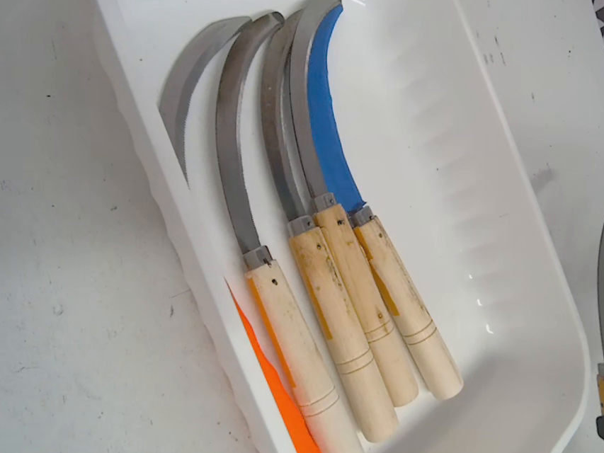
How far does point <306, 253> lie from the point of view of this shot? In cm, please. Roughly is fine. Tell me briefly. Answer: The range from the camera to point <306, 253> is 30cm.
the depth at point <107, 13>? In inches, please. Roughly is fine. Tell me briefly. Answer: The distance from the camera to point <107, 13> is 8in.
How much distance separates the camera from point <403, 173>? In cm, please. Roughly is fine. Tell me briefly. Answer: In this image, the depth of point <403, 173> is roughly 39cm.
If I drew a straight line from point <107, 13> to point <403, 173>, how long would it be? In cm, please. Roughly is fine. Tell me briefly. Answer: Taking depth into account, point <107, 13> and point <403, 173> are 25cm apart.
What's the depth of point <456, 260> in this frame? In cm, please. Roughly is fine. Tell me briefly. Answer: Seen from the camera, point <456, 260> lies at a depth of 39cm.
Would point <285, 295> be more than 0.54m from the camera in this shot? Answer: no
